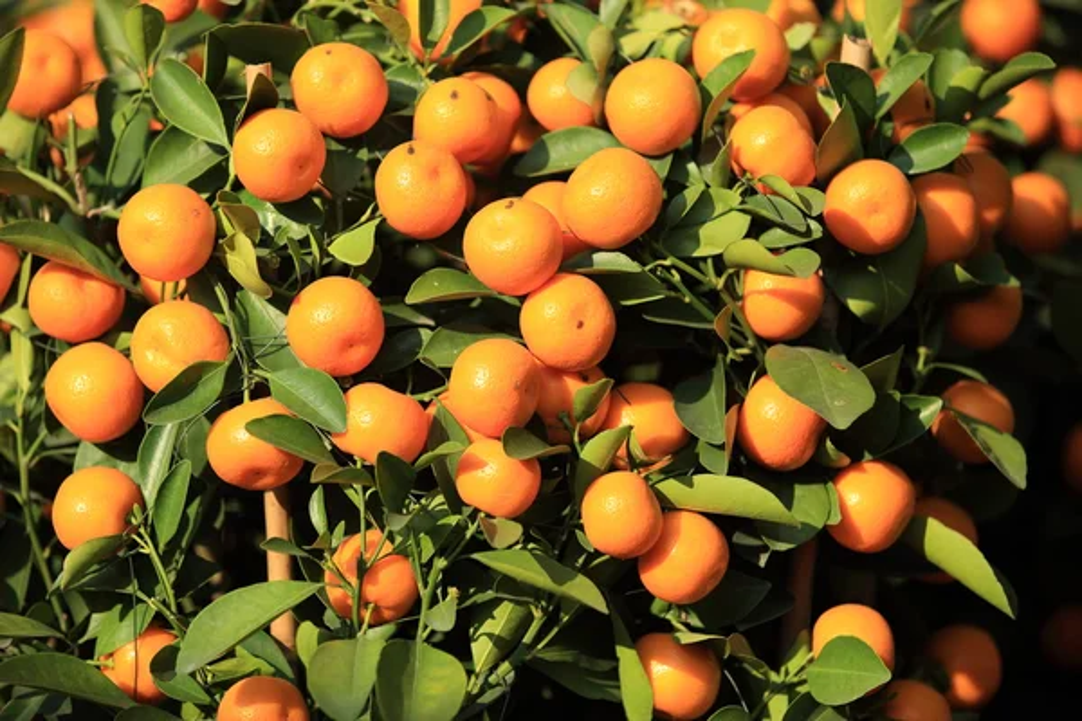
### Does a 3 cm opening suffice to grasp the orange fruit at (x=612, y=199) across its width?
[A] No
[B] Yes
A

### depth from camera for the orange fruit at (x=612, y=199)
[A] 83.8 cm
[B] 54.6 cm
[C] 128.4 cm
A

